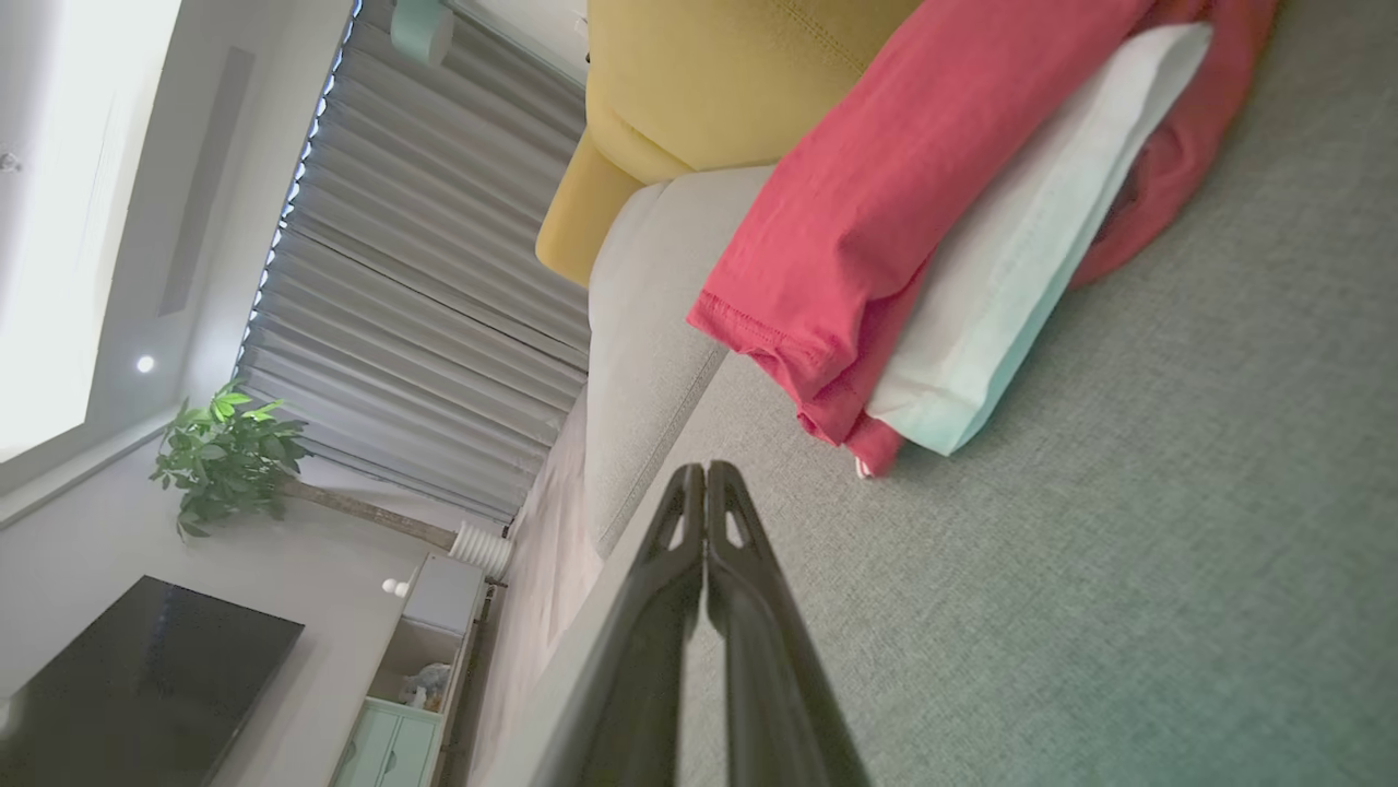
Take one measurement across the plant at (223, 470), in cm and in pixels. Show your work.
Real span ≈ 74.5 cm
Endpoints: (195, 536), (252, 406)
Span in the image = √((252 − 195)² + (536 − 406)²) = 142 px
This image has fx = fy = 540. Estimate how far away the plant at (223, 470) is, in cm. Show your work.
Distance = focal length × real span ÷ span in the image = 540 × 74.5 ÷ 142 = 283.3 cm
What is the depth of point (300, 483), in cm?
310.1
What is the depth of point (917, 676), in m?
0.155
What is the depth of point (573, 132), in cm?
324.2
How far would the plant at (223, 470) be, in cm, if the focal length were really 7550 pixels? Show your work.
Distance = focal length × real span ÷ span in the image = 7550 × 74.5 ÷ 142 = 3961.1 cm
